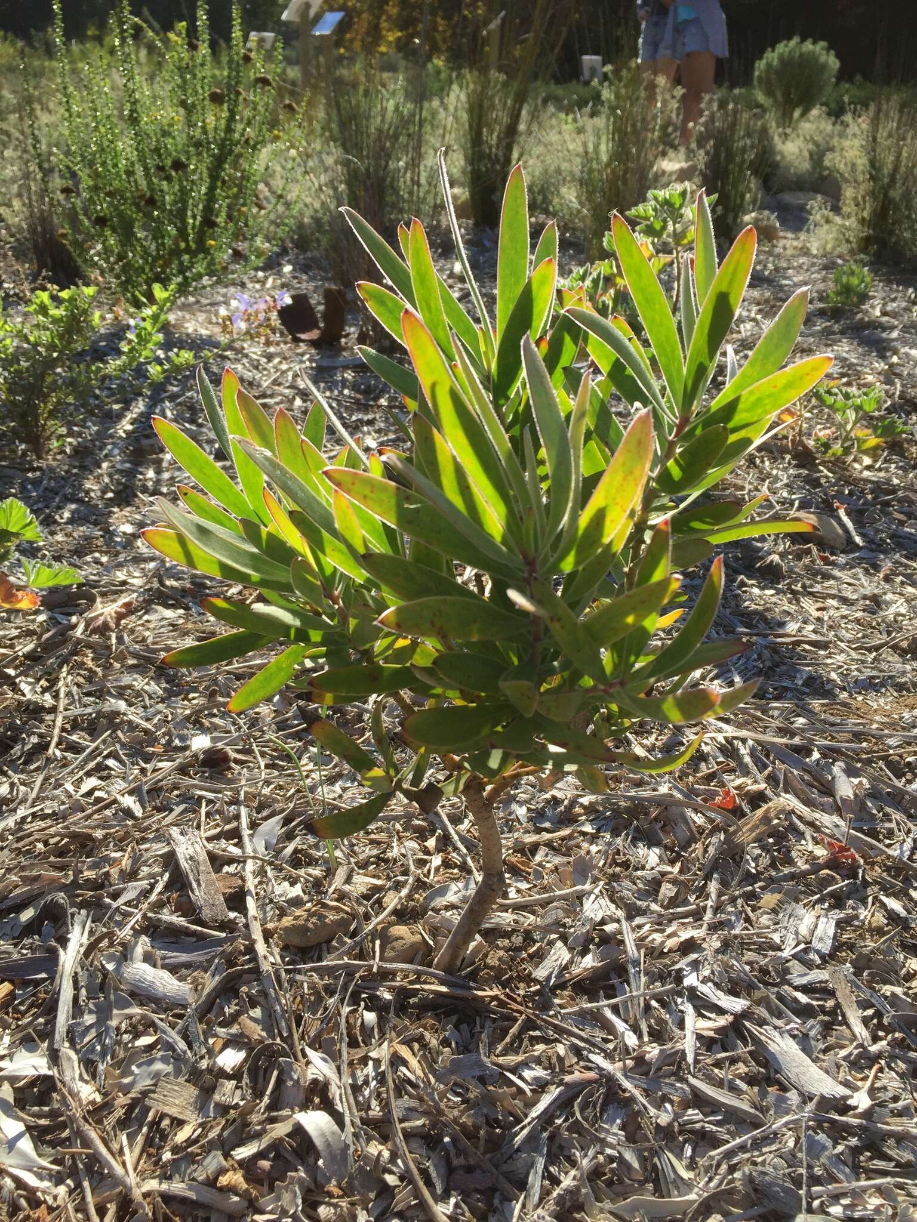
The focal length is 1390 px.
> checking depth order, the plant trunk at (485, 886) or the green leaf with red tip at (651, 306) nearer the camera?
green leaf with red tip
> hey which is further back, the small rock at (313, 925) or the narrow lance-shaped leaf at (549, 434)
small rock
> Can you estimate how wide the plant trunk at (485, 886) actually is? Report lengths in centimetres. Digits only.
1.2
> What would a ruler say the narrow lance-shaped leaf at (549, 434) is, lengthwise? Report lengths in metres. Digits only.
0.076
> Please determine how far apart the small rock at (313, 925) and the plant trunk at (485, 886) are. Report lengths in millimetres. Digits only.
132
